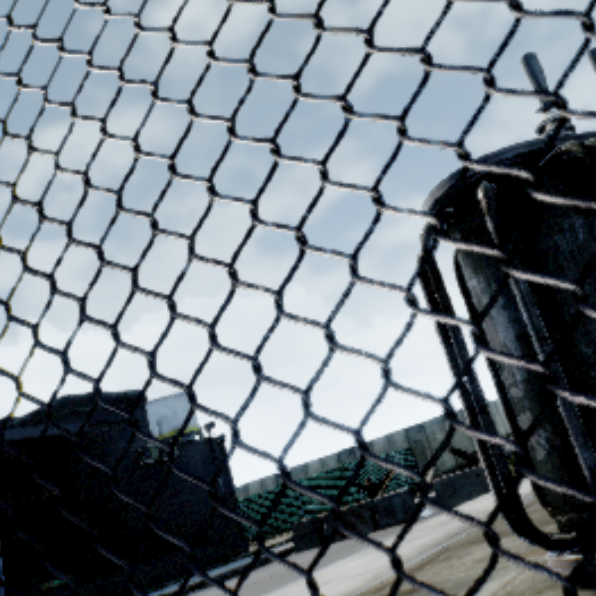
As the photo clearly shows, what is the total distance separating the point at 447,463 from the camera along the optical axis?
40.6 m

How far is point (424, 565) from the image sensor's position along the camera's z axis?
8.65m

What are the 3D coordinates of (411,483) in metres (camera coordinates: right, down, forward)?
(6.35, 9.94, 40.56)

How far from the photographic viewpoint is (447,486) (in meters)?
20.0

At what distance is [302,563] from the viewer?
18.2 metres

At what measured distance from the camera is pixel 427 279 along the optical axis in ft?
19.7

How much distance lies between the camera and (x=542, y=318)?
16.5 feet

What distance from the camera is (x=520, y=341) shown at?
202 inches

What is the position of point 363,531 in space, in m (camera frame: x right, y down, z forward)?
(1.98, 6.58, 21.54)

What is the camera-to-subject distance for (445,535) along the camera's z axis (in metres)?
11.3

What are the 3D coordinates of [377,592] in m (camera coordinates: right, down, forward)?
(0.85, 2.97, 7.74)

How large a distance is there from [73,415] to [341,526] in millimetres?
28115

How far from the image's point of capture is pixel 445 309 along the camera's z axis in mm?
5278
